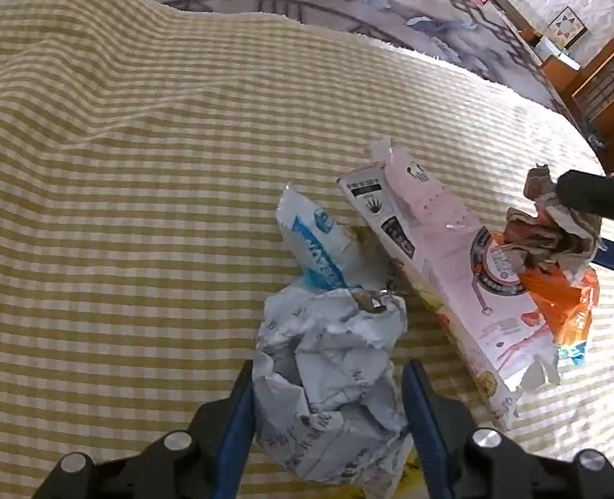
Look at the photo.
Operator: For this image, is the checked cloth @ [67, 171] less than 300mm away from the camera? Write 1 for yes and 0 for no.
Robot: 1
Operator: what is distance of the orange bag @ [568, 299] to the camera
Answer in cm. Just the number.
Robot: 16.7
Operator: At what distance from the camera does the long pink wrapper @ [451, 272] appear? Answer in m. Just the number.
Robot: 0.161
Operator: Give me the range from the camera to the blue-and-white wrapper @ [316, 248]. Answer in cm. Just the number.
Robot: 15.5
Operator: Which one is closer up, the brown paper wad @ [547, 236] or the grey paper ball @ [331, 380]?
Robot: grey paper ball
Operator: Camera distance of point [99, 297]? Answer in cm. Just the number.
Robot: 16.6
